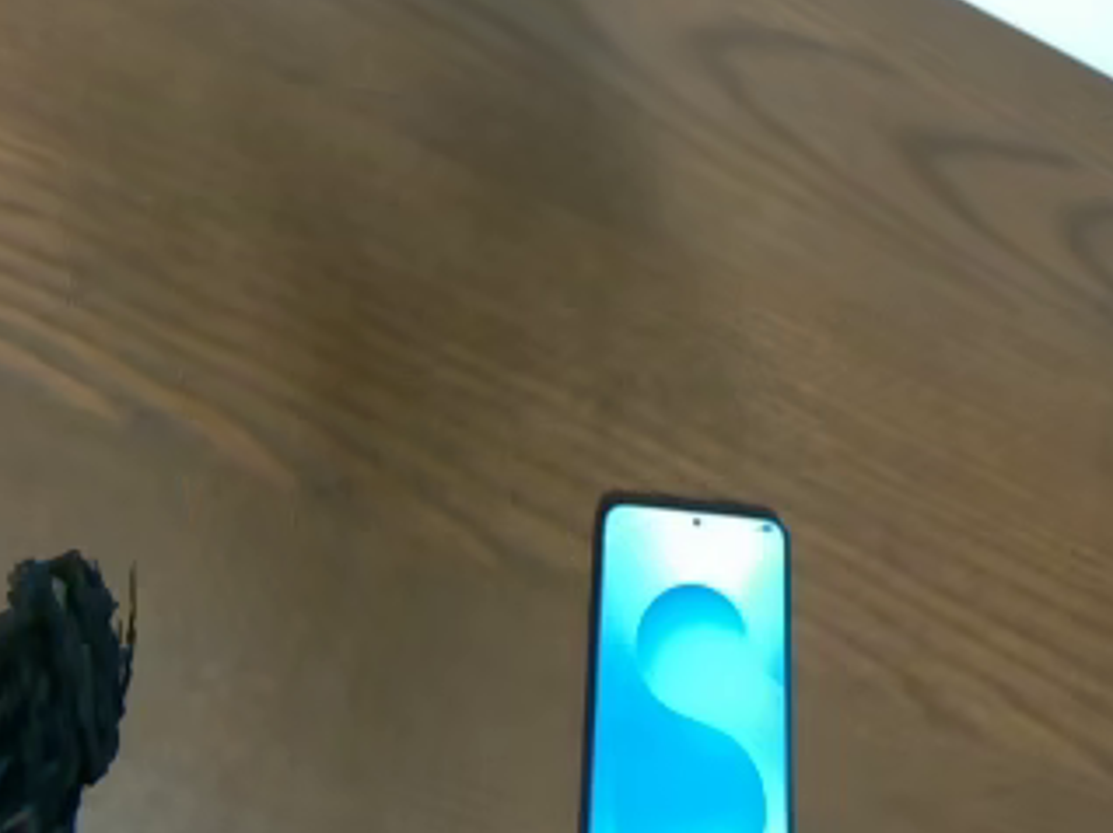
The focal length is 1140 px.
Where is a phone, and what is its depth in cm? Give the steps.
Pixel: (687, 680)
Opposite edges: (589, 694), (789, 694)
Size in pixels = 789 - 589 = 200 px
Real size ≈ 7.4 cm
Depth = focal length · real size / size in pixels = 1140 · 7.4 / 200 = 42.2 cm
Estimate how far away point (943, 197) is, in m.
0.537
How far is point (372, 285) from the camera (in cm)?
42.4
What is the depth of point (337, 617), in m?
0.377
